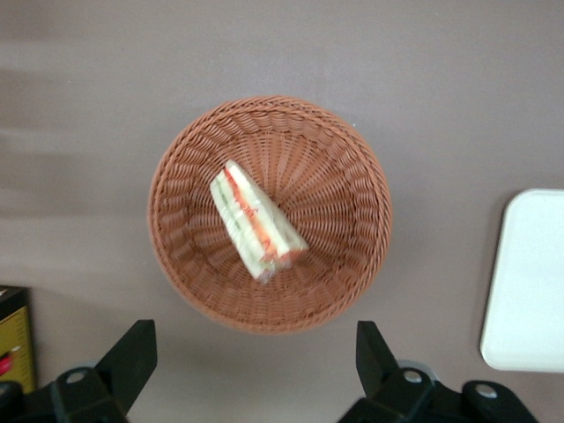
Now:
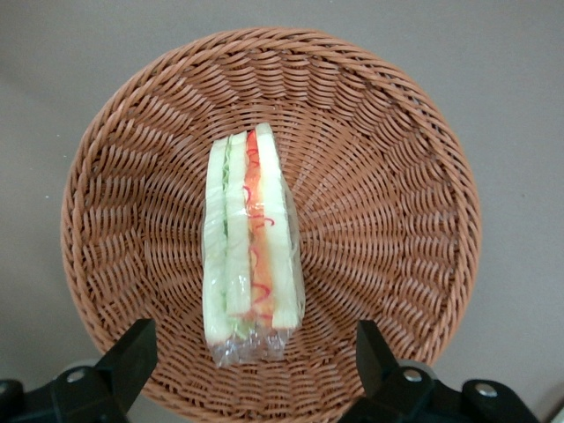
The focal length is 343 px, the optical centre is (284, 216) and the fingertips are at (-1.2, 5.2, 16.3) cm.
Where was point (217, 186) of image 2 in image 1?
[223, 207]
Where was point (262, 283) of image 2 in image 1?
[265, 240]
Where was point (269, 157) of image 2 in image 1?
[240, 178]
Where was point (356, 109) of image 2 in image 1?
[303, 129]
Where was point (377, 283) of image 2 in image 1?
[342, 230]
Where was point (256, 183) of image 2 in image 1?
[239, 195]
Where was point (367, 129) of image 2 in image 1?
[313, 138]
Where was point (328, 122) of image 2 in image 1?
[288, 137]
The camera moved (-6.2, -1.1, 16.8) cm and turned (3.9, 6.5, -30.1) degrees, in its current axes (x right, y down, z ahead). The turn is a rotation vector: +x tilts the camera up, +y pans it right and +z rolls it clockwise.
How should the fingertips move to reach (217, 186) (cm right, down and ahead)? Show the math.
Same point in image 1: (223, 207)
Lens distortion: small
Without the rotation = (223, 207) rotated by (-3.9, -6.5, 30.1) degrees = (191, 189)
Disparity in x = 191 − 217 = -26 px
Pixels from centre = 191 − 284 = -93 px
Depth = (focal length × move right − pixels from centre × move ahead) / disparity = (343 × (-6.2) − (-93) × 16.8) / (-26) = (-2126.6 − (-1562.4)) / (-26) = -564.2 / (-26) = 21.7 cm
Right of the camera = (x − centre x) × depth / focal length = (217 − 284) × 21.7 / 343 = -4.2 cm
Down from the camera = (y − centre y) × depth / focal length = (186 − 216) × 21.7 / 343 = -1.9 cm
Offset = (right, down, depth) − fingertips = (-4.2, -1.9, 21.7) − (-1.2, 5.2, 16.3) = (-3.0, -7.1, 5.4) cm
Is that point where the fingertips would close? no
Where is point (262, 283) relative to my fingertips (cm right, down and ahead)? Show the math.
Same point in image 1: (265, 240)
Lens distortion: small
Without the rotation = (265, 240) rotated by (-3.9, -6.5, 30.1) degrees = (211, 240)
Disparity in x = 211 − 262 = -51 px
Pixels from centre = 211 − 284 = -73 px
Depth = (focal length × move right − pixels from centre × move ahead) / disparity = (343 × (-6.2) − (-73) × 16.8) / (-51) = (-2126.6 − (-1226.4)) / (-51) = -900.2 / (-51) = 17.7 cm
Right of the camera = (x − centre x) × depth / focal length = (262 − 284) × 17.7 / 343 = -1.1 cm
Down from the camera = (y − centre y) × depth / focal length = (283 − 216) × 17.7 / 343 = 3.5 cm
Offset = (right, down, depth) − fingertips = (-1.1, 3.5, 17.7) − (-1.2, 5.2, 16.3) = (0.1, -1.7, 1.4) cm
Is that point where the fingertips would close? no
